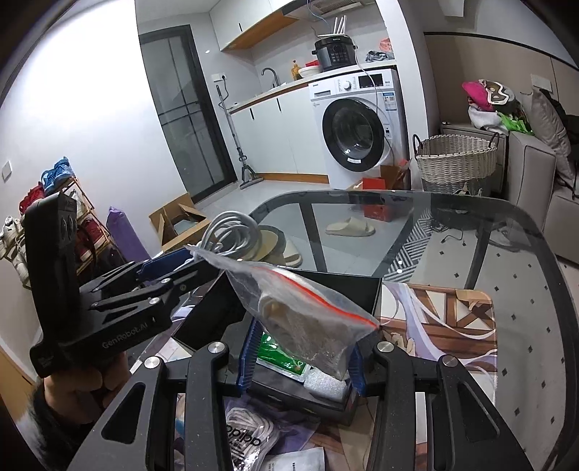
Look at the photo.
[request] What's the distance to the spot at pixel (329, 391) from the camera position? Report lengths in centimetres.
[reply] Looks like 16.8 centimetres.
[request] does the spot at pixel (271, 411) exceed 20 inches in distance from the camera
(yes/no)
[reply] no
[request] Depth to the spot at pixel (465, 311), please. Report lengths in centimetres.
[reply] 19.7 centimetres or so.
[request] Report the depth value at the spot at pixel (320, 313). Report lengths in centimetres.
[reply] I'd say 8.5 centimetres.
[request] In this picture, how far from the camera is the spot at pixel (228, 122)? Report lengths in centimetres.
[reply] The spot at pixel (228, 122) sits about 200.7 centimetres away.
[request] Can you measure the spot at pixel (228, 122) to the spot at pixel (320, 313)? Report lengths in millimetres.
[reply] It's about 2503 millimetres.
